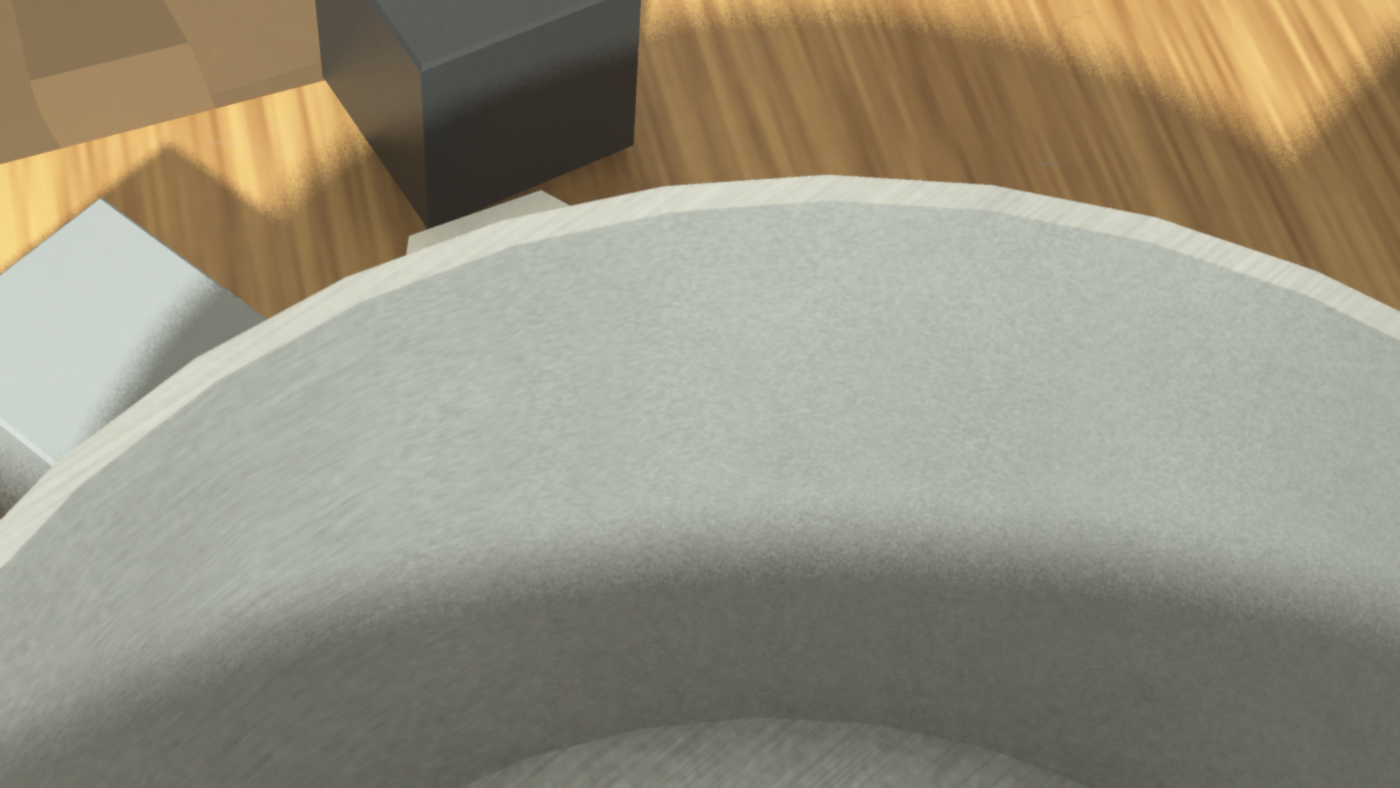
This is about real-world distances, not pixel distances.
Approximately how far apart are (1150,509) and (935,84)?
0.413ft

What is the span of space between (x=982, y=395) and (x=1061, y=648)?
0.042m

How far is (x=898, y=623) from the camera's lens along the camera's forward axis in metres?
0.275

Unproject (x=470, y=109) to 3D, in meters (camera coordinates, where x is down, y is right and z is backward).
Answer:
(-0.037, -0.030, -0.323)

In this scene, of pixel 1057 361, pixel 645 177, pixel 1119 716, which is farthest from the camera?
pixel 645 177

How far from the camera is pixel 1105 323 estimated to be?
0.229m

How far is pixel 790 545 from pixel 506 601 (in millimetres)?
31

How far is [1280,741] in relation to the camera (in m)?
0.263

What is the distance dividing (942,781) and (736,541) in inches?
1.84

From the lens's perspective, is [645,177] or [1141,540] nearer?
[1141,540]

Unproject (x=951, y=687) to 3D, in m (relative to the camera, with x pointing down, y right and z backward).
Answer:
(0.034, 0.029, -0.283)

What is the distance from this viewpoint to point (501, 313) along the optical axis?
222 mm

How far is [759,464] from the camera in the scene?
25.1 cm

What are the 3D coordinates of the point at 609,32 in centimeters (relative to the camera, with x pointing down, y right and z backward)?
(-4.8, -1.2, -32.6)

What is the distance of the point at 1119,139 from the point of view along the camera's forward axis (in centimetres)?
35.5

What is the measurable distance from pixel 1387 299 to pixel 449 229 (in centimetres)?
12.9

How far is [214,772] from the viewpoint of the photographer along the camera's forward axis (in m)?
0.245

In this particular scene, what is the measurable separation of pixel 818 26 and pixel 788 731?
0.391ft

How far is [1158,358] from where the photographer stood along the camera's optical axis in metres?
0.231

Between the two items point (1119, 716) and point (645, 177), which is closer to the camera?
point (1119, 716)

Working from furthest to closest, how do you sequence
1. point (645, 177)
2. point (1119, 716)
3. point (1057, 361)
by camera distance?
point (645, 177) > point (1119, 716) > point (1057, 361)

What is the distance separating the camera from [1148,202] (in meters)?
0.349

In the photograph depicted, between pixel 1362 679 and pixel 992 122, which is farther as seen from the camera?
pixel 992 122
